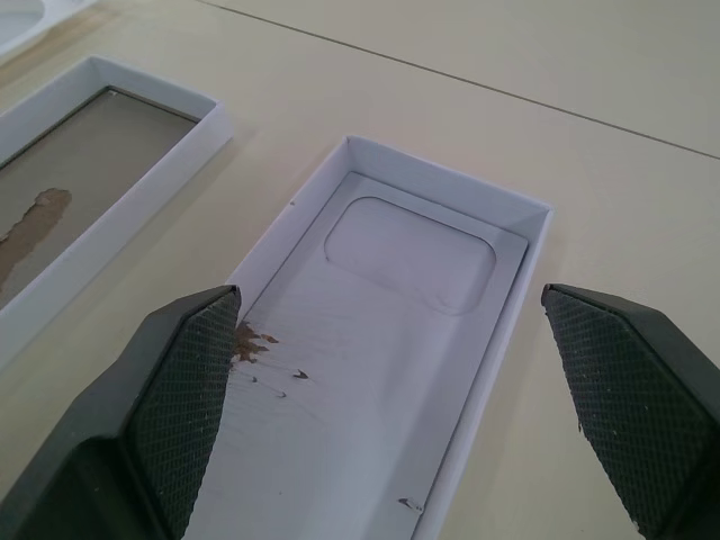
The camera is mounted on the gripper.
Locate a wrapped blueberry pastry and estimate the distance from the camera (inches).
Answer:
I don't see any wrapped blueberry pastry in this image.
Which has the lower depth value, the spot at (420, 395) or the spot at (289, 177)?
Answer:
The spot at (420, 395) is closer to the camera.
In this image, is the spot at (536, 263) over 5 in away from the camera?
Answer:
Yes
